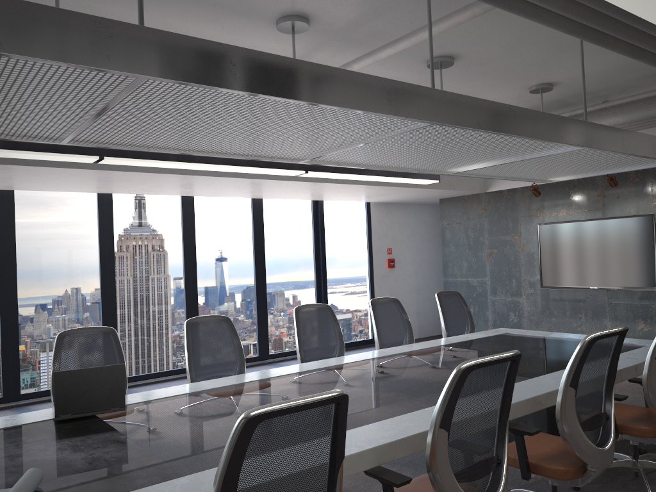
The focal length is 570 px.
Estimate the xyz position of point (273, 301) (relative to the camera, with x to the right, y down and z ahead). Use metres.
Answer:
(-0.85, 0.87, 8.96)

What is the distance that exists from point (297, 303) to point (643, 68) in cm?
576

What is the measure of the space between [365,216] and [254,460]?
8.50 m

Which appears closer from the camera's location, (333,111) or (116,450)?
(116,450)

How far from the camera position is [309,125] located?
10.3 feet

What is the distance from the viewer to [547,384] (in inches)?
136

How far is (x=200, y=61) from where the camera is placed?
7.52ft

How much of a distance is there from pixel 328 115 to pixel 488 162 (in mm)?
2213

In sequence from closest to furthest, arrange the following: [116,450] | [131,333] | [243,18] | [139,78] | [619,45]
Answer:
[139,78]
[116,450]
[619,45]
[243,18]
[131,333]

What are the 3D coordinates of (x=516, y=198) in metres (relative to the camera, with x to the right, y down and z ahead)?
(2.90, -0.73, 8.76)

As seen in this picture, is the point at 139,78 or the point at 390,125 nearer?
the point at 139,78

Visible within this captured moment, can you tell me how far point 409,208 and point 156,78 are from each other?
8.85m

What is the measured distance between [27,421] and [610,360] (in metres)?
3.20

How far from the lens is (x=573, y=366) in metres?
2.80

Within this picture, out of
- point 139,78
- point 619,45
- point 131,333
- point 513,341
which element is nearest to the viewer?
point 139,78

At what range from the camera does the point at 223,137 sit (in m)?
3.34

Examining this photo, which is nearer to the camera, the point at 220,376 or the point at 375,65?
the point at 220,376

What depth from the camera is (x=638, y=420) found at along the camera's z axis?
11.9ft

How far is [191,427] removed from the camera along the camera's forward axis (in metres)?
2.89

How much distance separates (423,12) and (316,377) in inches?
109

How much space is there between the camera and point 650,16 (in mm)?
2192

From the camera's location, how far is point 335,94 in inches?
107

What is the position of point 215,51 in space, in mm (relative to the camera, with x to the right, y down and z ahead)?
(-462, -799, 2336)
